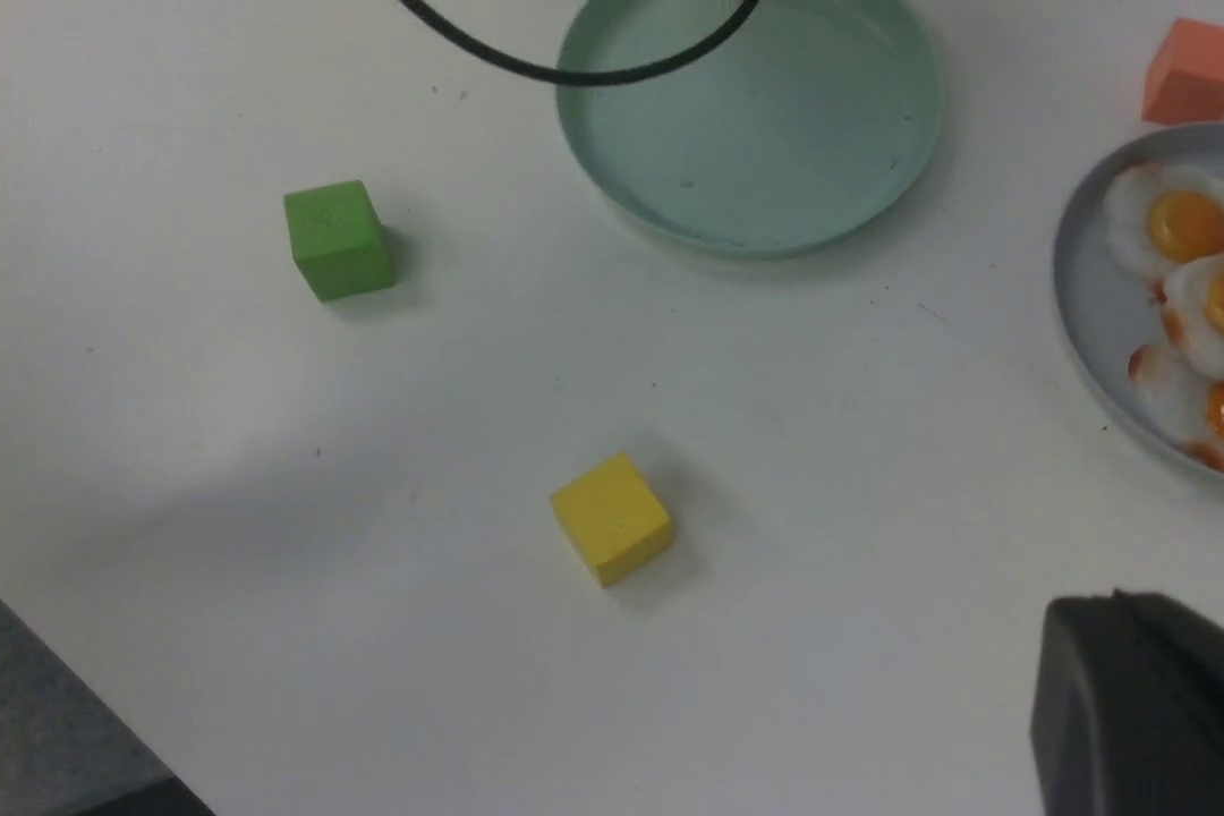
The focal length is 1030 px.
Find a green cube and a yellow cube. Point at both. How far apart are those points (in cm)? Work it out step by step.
Green cube: at (334, 228), depth ≈ 44.1 cm
Yellow cube: at (612, 513), depth ≈ 39.7 cm
Offset across the image ≈ 17.0 cm
Depth offset = 44.1 - 39.7 = 4.4 cm
Distance = √(offset across the image² + depth offset²) = √(17.0² + 4.4²) = 17.6 cm
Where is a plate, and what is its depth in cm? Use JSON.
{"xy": [753, 151], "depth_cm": 50.2}
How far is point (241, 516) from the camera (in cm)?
42.8
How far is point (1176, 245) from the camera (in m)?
0.479
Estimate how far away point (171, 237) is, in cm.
47.7
